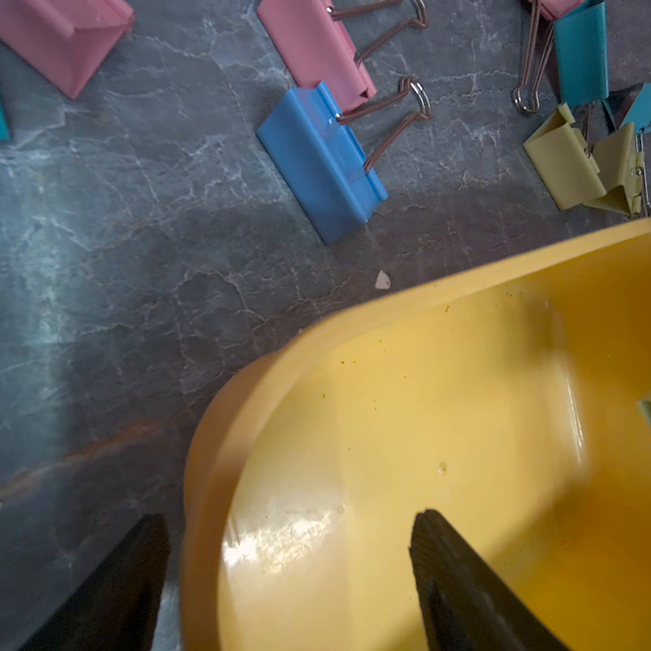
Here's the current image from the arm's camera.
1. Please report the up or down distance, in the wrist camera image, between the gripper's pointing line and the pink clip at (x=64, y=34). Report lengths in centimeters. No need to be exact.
Jog 11 centimeters up.
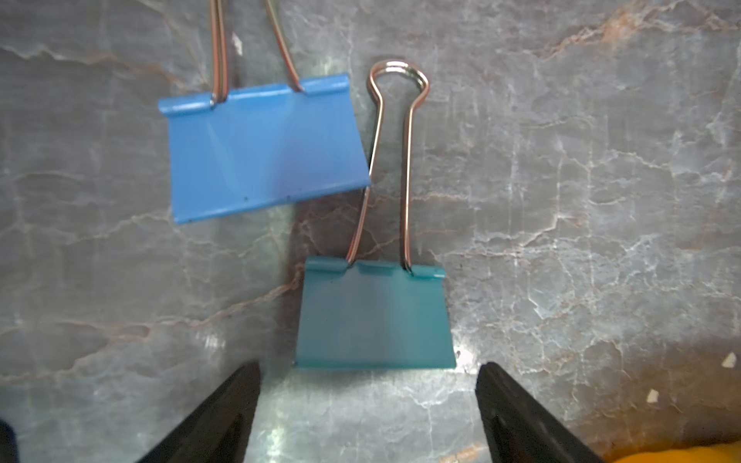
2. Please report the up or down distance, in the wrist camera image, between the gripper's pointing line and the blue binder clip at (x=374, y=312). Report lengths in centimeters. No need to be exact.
Jog 3 centimeters up.
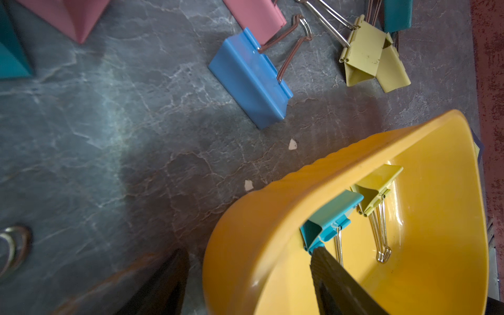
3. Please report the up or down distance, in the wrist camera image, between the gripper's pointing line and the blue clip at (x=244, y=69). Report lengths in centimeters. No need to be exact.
Jog 8 centimeters up.
